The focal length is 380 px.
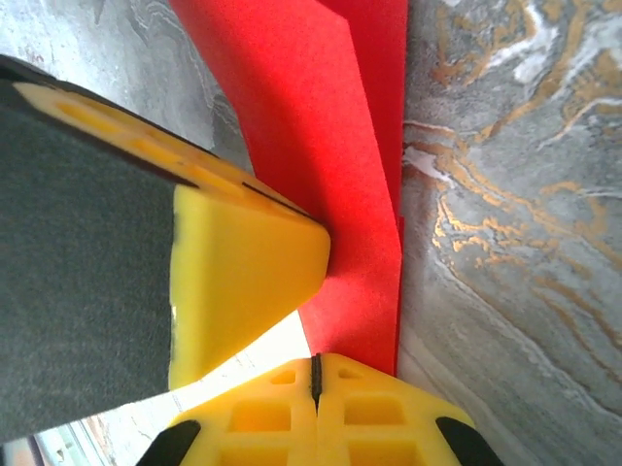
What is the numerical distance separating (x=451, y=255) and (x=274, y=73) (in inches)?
2.07

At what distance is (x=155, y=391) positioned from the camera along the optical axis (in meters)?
0.06

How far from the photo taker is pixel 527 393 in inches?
2.58

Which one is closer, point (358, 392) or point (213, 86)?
point (358, 392)

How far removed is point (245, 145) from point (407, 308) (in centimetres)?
5.9

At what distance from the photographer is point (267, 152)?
9.4 cm

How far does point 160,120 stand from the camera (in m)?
0.13

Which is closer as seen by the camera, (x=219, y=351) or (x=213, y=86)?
(x=219, y=351)

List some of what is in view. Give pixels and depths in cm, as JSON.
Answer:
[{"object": "paper", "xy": [340, 184], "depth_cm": 7.9}]

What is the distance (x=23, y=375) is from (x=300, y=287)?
0.156 ft

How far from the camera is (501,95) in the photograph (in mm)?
60

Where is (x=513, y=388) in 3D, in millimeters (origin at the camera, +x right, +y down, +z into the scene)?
(36, 28, 67)

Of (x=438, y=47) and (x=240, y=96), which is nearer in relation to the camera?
(x=438, y=47)

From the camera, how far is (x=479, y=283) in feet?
0.22

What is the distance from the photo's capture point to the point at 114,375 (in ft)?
0.20

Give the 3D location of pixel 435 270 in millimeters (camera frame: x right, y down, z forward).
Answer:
(24, 7, 73)

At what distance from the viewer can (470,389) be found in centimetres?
7.2
